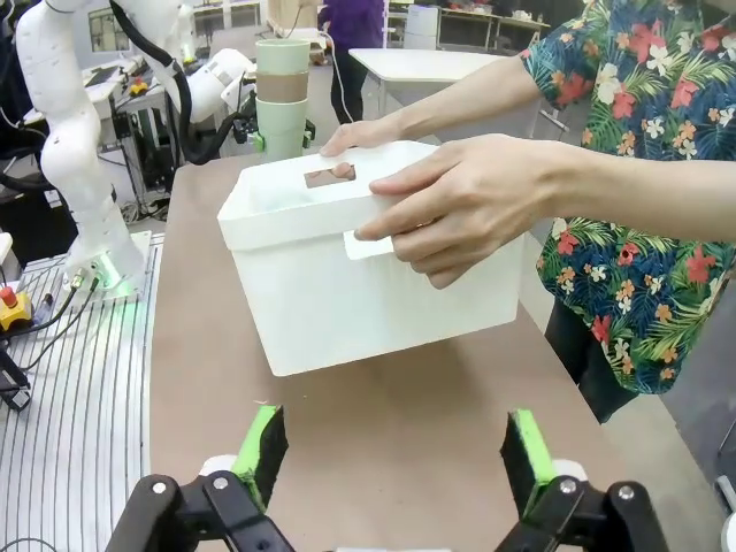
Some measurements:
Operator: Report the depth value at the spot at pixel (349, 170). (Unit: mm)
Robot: I'd estimate 550 millimeters.
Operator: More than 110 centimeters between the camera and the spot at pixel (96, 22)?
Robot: Yep.
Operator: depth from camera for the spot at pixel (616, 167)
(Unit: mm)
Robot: Close to 265 millimeters.
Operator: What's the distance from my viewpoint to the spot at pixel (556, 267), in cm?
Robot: Approximately 73.7 centimeters.
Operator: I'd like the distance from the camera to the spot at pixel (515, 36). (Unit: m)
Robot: Its depth is about 6.095 meters.
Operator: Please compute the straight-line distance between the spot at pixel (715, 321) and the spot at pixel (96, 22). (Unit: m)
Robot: Estimated: 4.909 meters.
